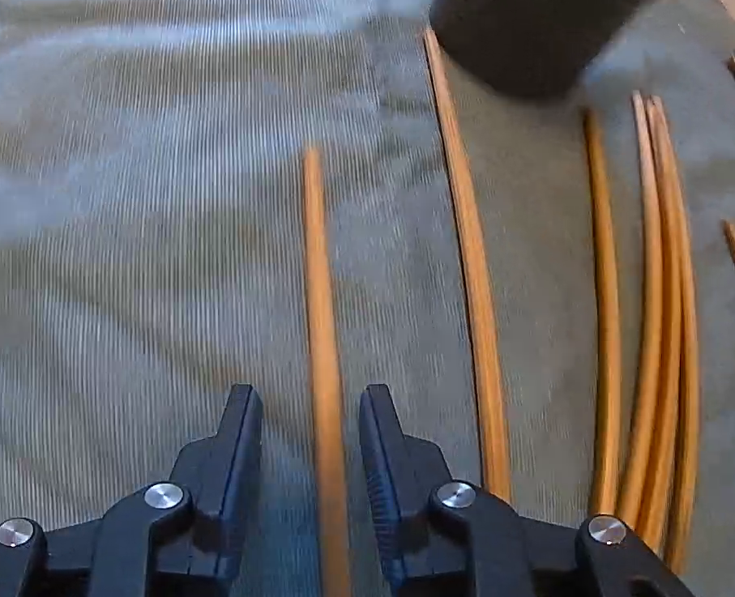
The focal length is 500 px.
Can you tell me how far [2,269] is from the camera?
0.118 m

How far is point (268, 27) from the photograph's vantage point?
6.69 inches

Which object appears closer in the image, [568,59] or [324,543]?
[324,543]

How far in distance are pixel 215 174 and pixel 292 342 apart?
0.188 ft

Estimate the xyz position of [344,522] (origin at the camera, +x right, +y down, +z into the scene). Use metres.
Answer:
(-0.005, 0.059, 0.123)

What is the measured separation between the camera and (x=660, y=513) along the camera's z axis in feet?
0.461

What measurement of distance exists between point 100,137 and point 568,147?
178mm

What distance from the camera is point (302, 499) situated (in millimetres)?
123

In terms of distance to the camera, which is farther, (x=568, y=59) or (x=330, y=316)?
(x=568, y=59)

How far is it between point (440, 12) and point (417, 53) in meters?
0.022

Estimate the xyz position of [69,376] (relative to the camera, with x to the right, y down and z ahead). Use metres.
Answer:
(-0.079, 0.022, 0.115)

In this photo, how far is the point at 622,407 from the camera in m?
0.157

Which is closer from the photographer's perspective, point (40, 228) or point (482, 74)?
point (40, 228)

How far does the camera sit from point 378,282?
0.484 feet

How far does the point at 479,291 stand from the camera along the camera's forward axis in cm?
15.1

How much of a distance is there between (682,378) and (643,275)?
4.4 cm

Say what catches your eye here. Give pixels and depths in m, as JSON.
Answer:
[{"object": "long wooden chopstick", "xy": [326, 381], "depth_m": 0.132}, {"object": "ribbed grey-green cloth", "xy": [73, 138], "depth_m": 0.136}]

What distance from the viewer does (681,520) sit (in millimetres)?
143
